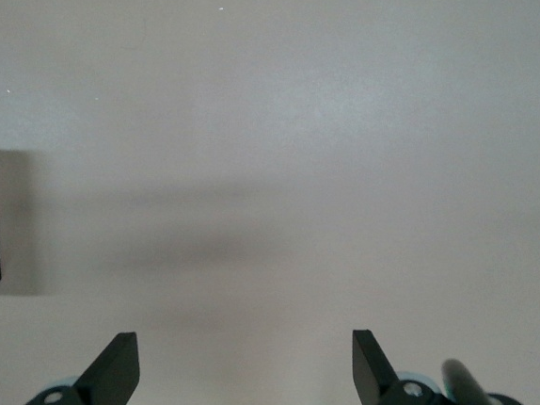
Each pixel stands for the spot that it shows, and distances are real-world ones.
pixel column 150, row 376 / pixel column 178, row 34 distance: 23.4 in
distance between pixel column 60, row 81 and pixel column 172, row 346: 19.1 in
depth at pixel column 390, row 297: 24.7 in
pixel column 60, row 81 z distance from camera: 22.6 in
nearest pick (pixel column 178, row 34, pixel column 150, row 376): pixel column 178, row 34
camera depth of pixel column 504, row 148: 22.8 in
